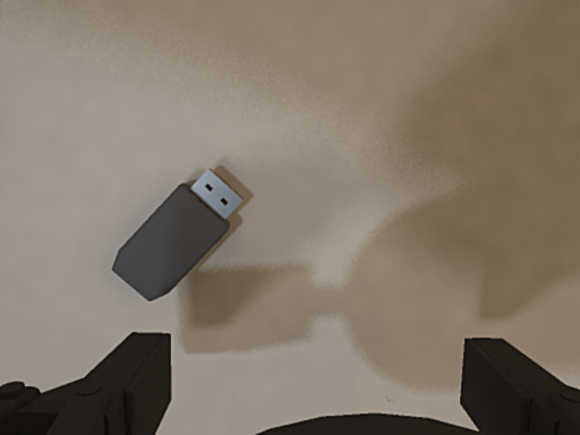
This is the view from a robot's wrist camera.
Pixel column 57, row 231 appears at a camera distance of 5.6 inches.
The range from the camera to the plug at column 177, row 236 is 5.3 inches.
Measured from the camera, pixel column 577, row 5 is 5.5 inches away.
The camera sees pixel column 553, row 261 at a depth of 6.1 inches.
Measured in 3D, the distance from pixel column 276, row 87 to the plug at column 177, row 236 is 2.1 inches.
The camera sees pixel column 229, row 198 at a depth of 5.4 inches.
